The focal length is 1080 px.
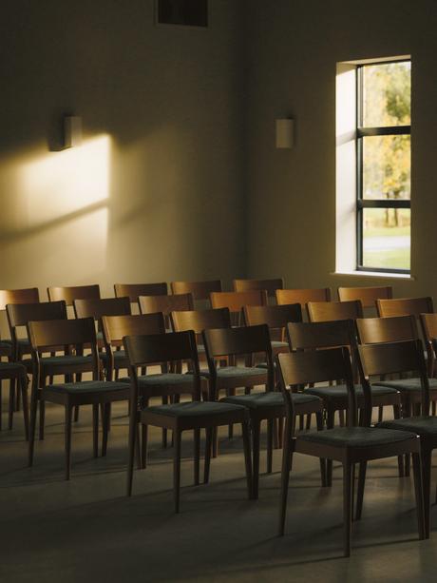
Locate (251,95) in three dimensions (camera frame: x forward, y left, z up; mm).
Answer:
(11227, -340, 2030)

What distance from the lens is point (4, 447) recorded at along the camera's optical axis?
6.85 m

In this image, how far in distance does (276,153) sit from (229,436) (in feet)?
15.2

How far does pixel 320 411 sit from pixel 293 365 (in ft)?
2.77

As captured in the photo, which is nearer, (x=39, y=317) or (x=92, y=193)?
(x=39, y=317)

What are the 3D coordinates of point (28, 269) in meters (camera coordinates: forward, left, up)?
(10.08, 1.76, 0.20)

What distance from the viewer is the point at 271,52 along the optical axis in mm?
10938

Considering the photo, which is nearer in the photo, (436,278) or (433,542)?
(433,542)

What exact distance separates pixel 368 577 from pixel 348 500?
0.40 meters

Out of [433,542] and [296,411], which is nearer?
[433,542]

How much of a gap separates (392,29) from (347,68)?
2.46ft

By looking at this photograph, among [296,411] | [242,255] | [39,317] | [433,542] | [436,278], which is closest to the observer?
[433,542]

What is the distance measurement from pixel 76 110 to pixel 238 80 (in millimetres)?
1916

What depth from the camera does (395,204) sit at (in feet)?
33.6

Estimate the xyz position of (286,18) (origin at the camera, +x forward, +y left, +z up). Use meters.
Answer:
(10.74, -0.67, 2.71)

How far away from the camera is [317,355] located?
5301 mm

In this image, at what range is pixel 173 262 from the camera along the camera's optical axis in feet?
36.0

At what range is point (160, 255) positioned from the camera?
10.9 m

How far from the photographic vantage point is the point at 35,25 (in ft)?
32.6

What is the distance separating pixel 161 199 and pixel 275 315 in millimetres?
3628

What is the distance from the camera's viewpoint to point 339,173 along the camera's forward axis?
10500 mm

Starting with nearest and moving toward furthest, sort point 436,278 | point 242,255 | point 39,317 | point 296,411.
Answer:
point 296,411
point 39,317
point 436,278
point 242,255

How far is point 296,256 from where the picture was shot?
35.8 ft
